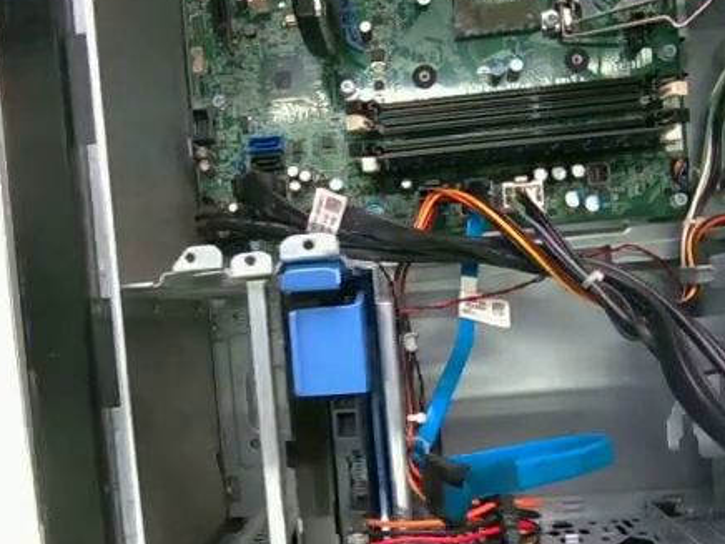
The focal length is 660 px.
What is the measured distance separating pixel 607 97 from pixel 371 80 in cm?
11.6

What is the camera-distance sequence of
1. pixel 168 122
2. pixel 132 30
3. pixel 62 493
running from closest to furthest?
pixel 62 493, pixel 132 30, pixel 168 122

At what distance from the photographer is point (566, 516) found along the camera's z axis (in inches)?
13.14

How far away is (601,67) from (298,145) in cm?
15.5

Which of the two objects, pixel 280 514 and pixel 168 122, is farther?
pixel 168 122

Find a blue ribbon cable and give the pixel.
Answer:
(516, 463)

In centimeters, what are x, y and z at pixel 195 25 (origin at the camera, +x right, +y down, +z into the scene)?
(-8.6, -12.6, 35.0)

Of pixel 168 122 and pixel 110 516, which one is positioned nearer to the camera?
pixel 110 516

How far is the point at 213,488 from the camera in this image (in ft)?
1.057

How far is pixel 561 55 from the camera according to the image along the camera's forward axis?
336 millimetres

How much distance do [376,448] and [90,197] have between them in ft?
0.374

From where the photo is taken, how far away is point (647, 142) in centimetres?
31.9

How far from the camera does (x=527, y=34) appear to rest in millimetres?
337

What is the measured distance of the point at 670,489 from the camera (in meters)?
0.335

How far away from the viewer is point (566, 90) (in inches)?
12.90

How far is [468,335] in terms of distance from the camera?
0.281 metres

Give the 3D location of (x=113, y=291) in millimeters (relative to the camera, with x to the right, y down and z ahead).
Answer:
(-72, 6, 192)

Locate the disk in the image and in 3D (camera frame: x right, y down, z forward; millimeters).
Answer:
[326, 471], at (-11, 61, 198)

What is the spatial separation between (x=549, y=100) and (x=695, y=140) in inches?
3.04
